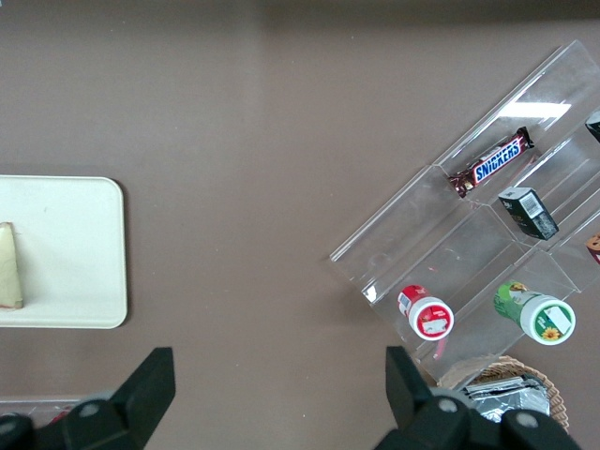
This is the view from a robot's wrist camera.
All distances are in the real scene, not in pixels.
Say how far the point at (471, 82) is from the point at (514, 116). Use a full sentence.
The distance of the point at (471, 82) from the point at (514, 116) is about 8.6 cm.
The point at (427, 313) — depth? Use a full sentence.
In this image, the depth of the point at (427, 313) is roughly 44.8 cm.
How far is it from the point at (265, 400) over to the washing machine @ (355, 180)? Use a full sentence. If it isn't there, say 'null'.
null
